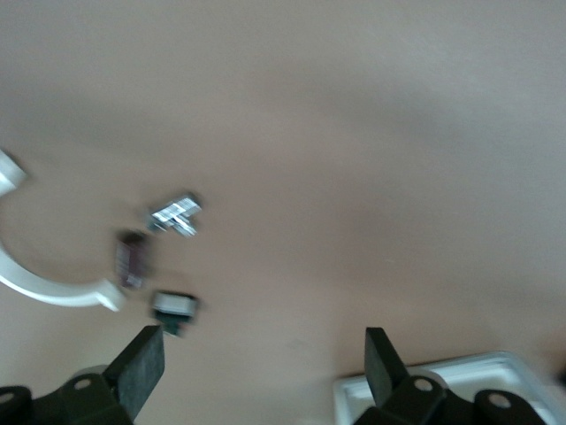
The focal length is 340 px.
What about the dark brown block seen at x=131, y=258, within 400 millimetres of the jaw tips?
yes
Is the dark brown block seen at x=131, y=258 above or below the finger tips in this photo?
above
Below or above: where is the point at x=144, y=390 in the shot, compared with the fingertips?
below
